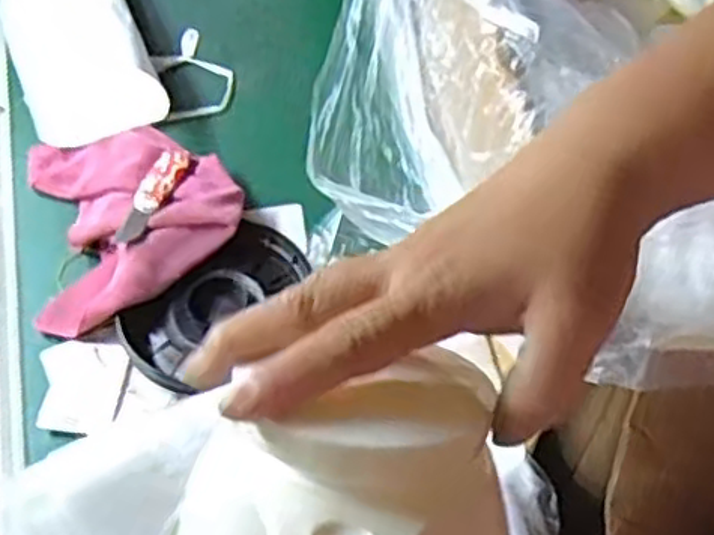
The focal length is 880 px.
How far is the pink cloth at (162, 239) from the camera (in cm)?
67.8
